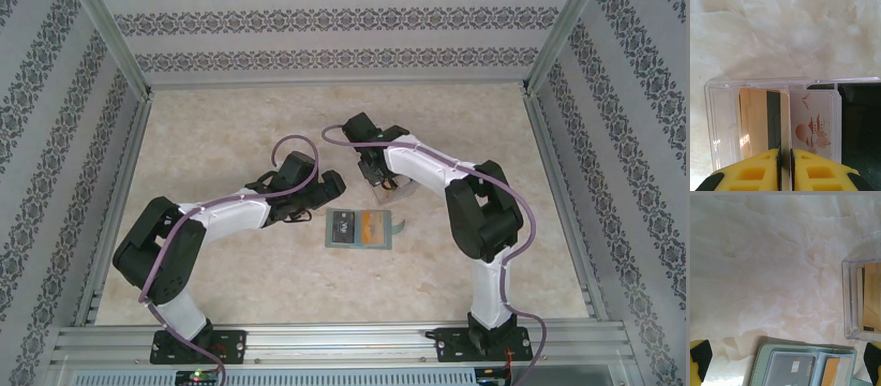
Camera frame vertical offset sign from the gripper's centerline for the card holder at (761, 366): Down.
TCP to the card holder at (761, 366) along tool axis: 1.0 inches.
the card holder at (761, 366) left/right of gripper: Left.
